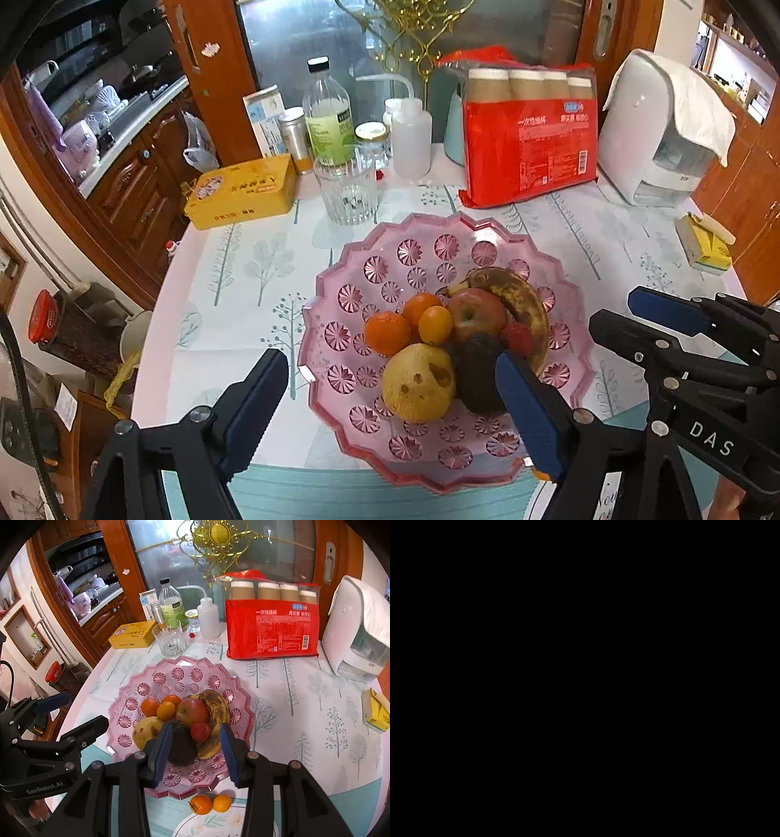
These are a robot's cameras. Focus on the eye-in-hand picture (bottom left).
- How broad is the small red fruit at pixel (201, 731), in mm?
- Approximately 32 millimetres.
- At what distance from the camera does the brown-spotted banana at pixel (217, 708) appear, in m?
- About 0.254 metres.
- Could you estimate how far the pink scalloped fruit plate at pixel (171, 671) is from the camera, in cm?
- Depth: 33.3 centimetres.
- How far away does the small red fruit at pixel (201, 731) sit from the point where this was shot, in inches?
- The depth is 8.8 inches.
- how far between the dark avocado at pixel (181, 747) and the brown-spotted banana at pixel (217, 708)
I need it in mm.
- About 89 millimetres.
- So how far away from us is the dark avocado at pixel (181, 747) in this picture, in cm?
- Maybe 21.7 centimetres.
